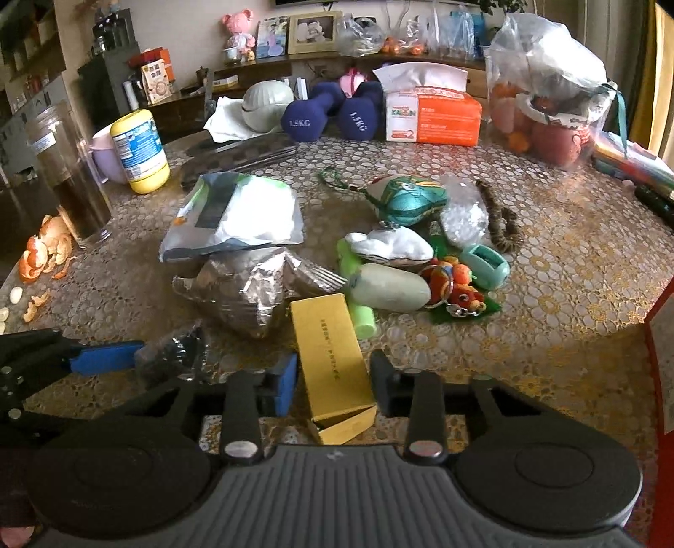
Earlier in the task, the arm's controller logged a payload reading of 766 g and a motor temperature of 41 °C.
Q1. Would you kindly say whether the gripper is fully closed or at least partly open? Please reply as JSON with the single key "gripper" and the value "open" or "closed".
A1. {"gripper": "open"}

Q2. The yellow tub @ (141,148) is less than 0.8 m from camera, true?
A2. yep

Q3. Could you estimate how far the tissue pack @ (430,114) is from the camera?
A3. 0.351 m

Q4. Tell me the distance between the camera and the pale green case @ (388,291).
A4. 0.183 m

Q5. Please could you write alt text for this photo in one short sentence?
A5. A robot gripper at a cluttered table with a patterned cover, with dumbbells, packets and small toys.

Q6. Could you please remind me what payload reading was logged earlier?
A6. 766 g

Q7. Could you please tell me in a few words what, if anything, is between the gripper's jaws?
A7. A yellow box

